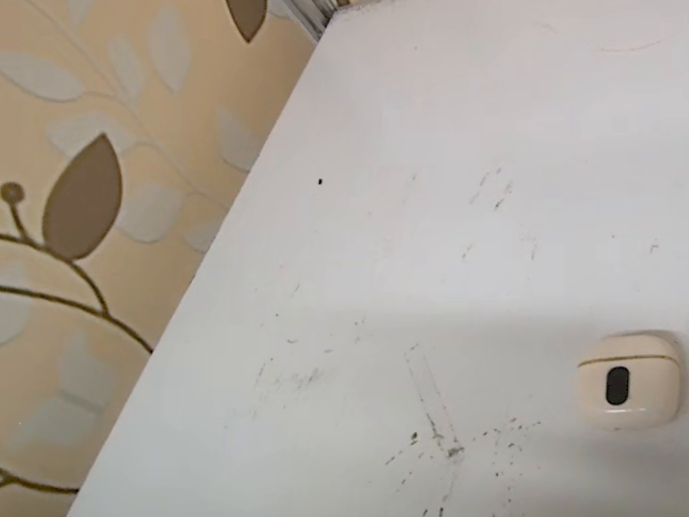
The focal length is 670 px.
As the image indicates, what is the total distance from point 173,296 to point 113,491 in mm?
212

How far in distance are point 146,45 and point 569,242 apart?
19.29 inches

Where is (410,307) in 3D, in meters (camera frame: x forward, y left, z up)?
(0.465, -0.050, -0.032)

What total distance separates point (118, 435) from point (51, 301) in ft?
0.43

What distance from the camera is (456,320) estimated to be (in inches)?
16.99

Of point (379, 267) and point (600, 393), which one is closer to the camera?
point (600, 393)

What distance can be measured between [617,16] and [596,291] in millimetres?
236

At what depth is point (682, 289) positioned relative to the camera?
33.4 cm

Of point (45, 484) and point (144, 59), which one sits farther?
point (144, 59)

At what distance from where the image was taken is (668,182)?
1.235ft

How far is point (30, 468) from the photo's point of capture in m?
0.65

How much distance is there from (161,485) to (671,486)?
0.38 m

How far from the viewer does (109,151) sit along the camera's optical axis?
27.56 inches

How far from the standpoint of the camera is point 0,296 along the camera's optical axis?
2.104 ft

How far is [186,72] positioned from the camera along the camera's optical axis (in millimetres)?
752

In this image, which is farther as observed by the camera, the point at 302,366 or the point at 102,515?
the point at 102,515

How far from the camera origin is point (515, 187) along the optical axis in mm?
460

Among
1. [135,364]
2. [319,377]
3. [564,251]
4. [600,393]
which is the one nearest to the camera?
[600,393]

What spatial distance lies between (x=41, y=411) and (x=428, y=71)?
43.2cm

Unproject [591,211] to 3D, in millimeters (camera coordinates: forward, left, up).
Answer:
(404, -159, 28)

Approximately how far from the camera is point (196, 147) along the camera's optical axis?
759 millimetres

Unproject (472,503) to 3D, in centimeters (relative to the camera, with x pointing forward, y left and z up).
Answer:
(35.6, -7.1, -12.4)

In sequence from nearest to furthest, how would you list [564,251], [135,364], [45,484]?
[564,251] → [45,484] → [135,364]
